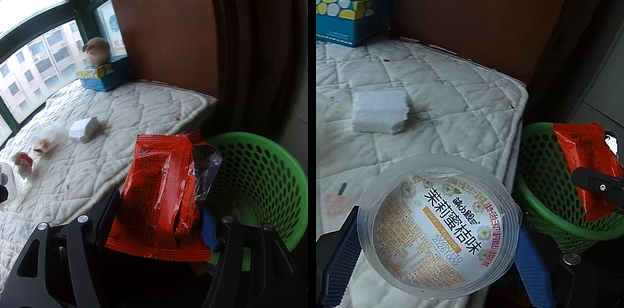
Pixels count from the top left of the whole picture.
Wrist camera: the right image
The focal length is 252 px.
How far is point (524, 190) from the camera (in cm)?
33.6
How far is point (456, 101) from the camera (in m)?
0.353
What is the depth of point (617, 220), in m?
0.347
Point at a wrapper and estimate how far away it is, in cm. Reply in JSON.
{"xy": [586, 154], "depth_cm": 22.7}
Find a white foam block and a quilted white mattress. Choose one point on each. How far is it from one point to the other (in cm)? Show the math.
White foam block: pixel (379, 111), depth ≈ 27.4 cm
Quilted white mattress: pixel (435, 81), depth ≈ 38.2 cm
Gap in the image plane ≈ 8.8 cm
Depth gap = 38.2 - 27.4 = 10.8 cm
Distance = sqrt(gap in the image plane^2 + depth gap^2) = sqrt(8.8^2 + 10.8^2) = 13.9 cm
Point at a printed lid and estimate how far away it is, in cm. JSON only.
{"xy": [441, 226], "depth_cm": 10.2}
